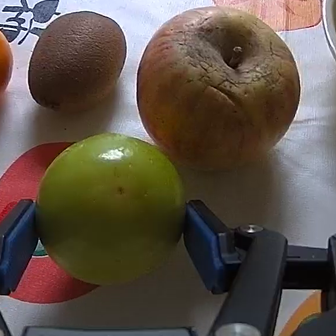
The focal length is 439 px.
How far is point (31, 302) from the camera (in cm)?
16.4
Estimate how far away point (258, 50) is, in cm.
16.8
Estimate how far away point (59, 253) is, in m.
0.12
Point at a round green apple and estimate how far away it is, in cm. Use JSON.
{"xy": [111, 207], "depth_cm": 11.6}
